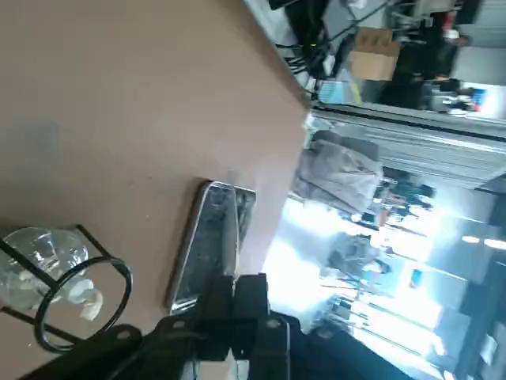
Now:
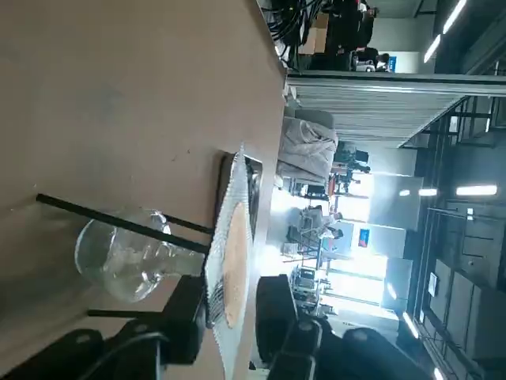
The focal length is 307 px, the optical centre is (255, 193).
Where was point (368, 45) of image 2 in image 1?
[451, 75]
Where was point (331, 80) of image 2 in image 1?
[355, 117]
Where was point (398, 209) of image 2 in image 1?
[461, 256]
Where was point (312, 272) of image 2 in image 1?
[351, 303]
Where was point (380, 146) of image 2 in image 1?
[451, 184]
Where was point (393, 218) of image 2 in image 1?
[454, 265]
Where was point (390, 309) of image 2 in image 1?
[435, 365]
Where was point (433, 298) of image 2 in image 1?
[489, 367]
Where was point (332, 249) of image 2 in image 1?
[376, 284]
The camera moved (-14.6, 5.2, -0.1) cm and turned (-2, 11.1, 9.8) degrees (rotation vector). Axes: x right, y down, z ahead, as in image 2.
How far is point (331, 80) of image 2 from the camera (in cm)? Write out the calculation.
Same point in image 1: (355, 117)
Lens distortion: small
With the camera's turn undone = (355, 117) rotated by (2, -11.1, -9.8) degrees = (279, 98)
Disparity in x = 279 - 331 = -52 px
Pixels from centre = 279 - 255 = 24 px
Depth = (focal length * move right - pixels from centre * move ahead) / disparity = (307 * (-14.6) - 24 * (-0.1)) / (-52) = (-4482.2 - (-2.4)) / (-52) = -4479.8 / (-52) = 86.2 cm
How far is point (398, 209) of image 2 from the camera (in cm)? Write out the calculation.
Same point in image 1: (461, 256)
Lens distortion: small
With the camera's turn undone = (461, 256) rotated by (2, -11.1, -9.8) degrees = (389, 212)
Disparity in x = 389 - 398 = -9 px, too small to triangulate
Depth: about 563.9 cm
